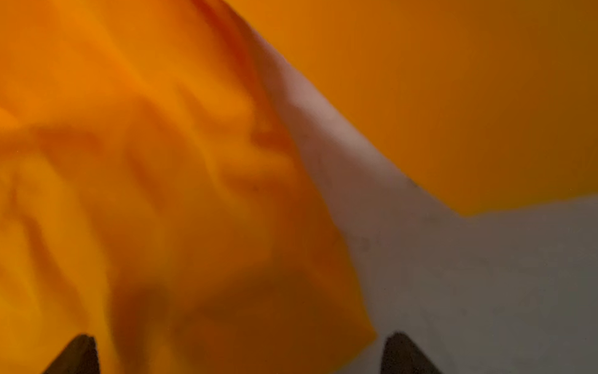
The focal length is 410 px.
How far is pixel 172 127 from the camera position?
3.94 inches

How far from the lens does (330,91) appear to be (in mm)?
106

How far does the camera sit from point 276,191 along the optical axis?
105 mm

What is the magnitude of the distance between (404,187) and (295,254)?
0.03m

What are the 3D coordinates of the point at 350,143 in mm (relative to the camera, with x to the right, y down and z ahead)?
(12, -11, 109)

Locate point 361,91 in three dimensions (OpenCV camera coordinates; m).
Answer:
(0.015, -0.023, 0.106)

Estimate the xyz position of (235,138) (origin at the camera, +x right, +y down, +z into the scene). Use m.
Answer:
(-0.016, -0.012, 0.100)

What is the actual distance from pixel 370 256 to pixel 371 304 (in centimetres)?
1.1

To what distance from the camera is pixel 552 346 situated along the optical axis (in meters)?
0.12

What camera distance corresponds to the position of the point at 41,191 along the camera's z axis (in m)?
0.10

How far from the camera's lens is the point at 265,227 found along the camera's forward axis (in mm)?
106

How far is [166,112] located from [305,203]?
0.134ft

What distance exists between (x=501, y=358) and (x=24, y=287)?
0.12 meters

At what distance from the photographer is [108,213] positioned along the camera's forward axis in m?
0.10

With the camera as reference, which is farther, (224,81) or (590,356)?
(590,356)

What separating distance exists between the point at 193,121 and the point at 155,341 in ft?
0.18

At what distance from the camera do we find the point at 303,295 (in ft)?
0.36

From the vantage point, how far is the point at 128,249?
104 millimetres

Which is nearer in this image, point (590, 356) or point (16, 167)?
point (16, 167)

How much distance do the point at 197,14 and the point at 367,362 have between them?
0.301 feet
